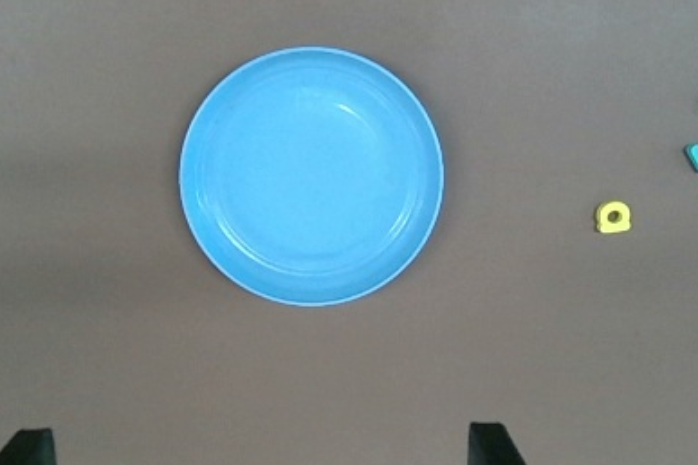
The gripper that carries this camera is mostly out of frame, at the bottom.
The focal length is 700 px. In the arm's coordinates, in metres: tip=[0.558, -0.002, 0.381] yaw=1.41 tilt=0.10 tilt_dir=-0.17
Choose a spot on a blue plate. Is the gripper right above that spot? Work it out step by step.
Blue plate: at (311, 157)
Spot straight below the gripper: (297, 165)
Gap right in the image ≈ 0.011 m
Gap up in the image ≈ 0.006 m
Image right, in the arm's axes = (cos(yaw), sin(yaw)) = (cos(1.41), sin(1.41)) = (0.160, 0.987)
Image up, in the arm's axes = (-sin(yaw), cos(yaw)) = (-0.987, 0.160)
Move = gap right × image right + gap up × image up = 0.011 × (0.160, 0.987) + 0.006 × (-0.987, 0.160) = (-0.004, 0.012) m
New position = tip + move = (0.558, -0.002) + (-0.004, 0.012) = (0.554, 0.010) m
Length of the move = √((-0.004)² + 0.012²) = 0.013 m
Lined up (within 0.02 m)? 0.013 < 0.02, so yes
